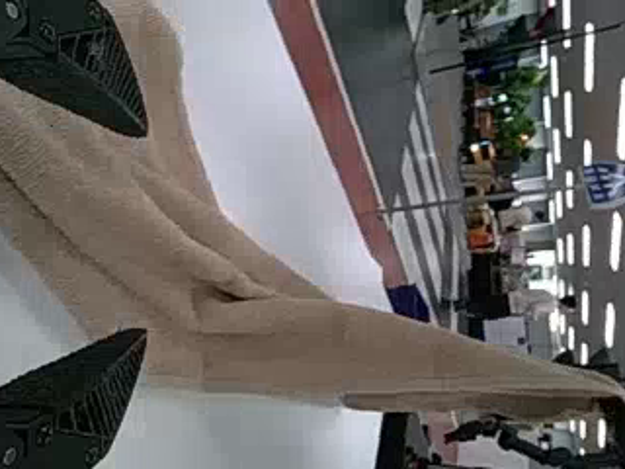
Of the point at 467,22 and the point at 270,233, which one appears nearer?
the point at 270,233

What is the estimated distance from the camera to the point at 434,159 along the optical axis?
640.5 centimetres

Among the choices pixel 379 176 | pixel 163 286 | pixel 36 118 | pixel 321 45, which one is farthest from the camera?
pixel 379 176

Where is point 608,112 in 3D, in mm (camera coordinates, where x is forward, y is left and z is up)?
(6517, -4600, 1901)

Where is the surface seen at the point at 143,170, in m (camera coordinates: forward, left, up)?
(0.295, 0.119, 0.045)

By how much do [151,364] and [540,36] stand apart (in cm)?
690.7

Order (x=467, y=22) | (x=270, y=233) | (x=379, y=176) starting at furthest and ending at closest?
(x=467, y=22), (x=379, y=176), (x=270, y=233)

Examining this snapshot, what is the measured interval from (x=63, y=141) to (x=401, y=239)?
13.426ft

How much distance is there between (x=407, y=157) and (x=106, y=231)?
470.7 cm

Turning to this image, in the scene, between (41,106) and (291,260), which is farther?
(291,260)

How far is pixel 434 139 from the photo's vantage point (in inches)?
256.15

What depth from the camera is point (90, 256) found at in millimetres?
250

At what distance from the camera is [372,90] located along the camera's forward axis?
3812mm

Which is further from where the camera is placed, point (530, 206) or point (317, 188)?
point (530, 206)

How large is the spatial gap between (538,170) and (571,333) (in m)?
3.646

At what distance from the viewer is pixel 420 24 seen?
6.623 metres

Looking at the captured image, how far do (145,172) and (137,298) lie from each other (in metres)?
0.087

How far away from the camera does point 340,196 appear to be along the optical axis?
0.637 m

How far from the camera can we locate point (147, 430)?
27.5 cm

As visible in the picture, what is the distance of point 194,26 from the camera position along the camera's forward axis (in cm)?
36.3

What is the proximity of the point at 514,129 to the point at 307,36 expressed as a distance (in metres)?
8.378

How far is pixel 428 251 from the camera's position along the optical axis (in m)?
5.403

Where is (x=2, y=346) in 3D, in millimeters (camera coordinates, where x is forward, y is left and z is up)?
(203, 150, -55)
